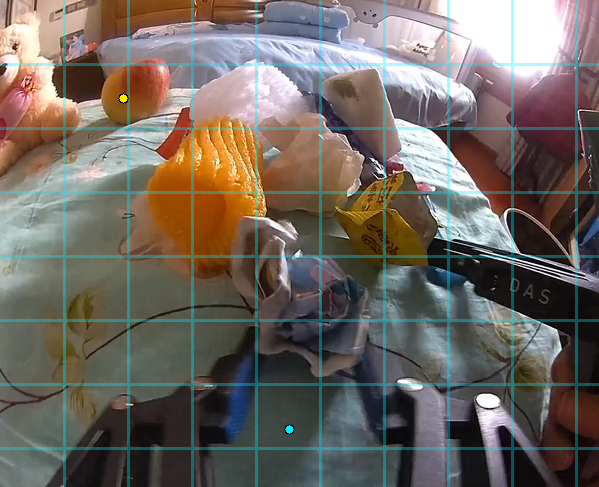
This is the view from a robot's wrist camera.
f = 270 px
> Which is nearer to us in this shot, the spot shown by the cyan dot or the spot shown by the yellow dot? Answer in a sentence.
Pretty sure it's the spot shown by the cyan dot.
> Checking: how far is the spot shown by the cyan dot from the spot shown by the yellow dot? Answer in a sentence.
It comes to 34.6 cm.
